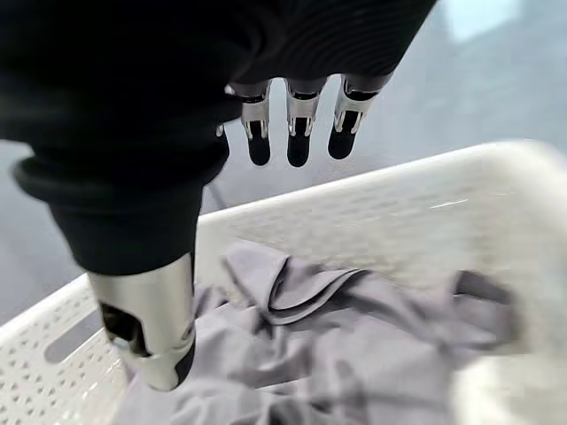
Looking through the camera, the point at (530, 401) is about 17.3 cm away.
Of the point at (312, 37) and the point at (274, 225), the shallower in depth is the point at (312, 37).
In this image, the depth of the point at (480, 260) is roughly 23.5 cm.
